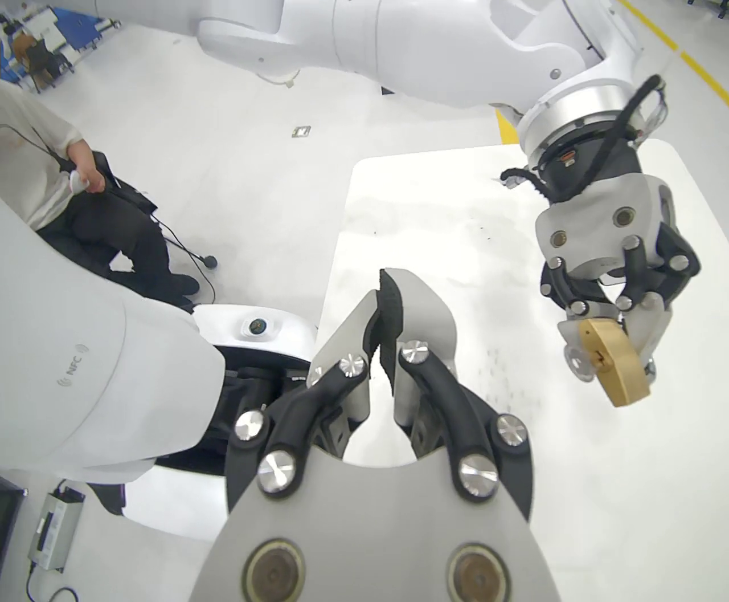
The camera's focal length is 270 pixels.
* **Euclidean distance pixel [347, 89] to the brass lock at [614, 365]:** 2701 millimeters
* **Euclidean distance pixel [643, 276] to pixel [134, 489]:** 1019 millimeters
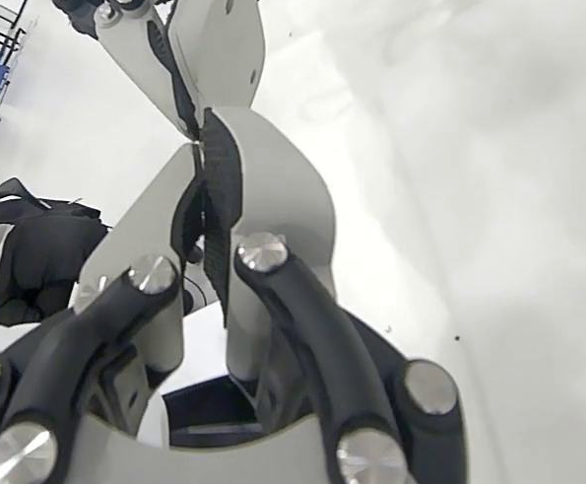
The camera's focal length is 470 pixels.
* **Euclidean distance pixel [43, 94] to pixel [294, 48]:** 4211 millimeters
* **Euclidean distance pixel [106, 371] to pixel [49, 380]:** 10 millimeters
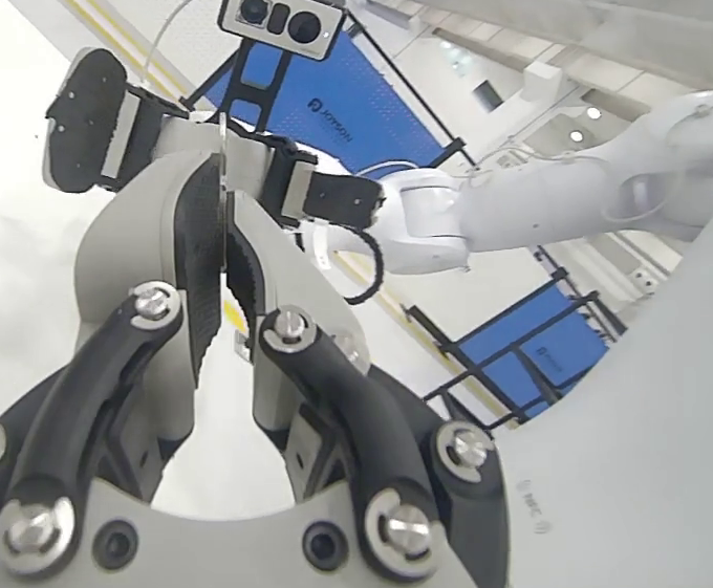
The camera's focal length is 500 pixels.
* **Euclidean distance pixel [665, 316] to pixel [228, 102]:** 358 millimeters
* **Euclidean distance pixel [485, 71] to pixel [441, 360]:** 3223 millimeters
